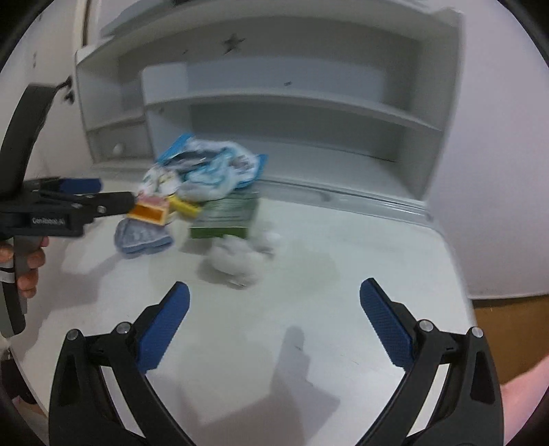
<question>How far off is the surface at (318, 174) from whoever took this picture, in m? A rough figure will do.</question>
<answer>It's roughly 0.33 meters from the lens.</answer>
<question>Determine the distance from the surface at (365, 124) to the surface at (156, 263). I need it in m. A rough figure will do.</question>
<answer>The distance is about 0.42 meters.</answer>
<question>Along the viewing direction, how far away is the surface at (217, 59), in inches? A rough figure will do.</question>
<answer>13 inches, roughly.</answer>
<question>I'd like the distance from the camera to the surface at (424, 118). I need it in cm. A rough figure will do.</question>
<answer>It's roughly 25 centimeters from the lens.</answer>
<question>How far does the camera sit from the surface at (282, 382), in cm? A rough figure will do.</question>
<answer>About 12 centimeters.</answer>
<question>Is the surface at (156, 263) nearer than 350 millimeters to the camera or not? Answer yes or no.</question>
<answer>yes</answer>
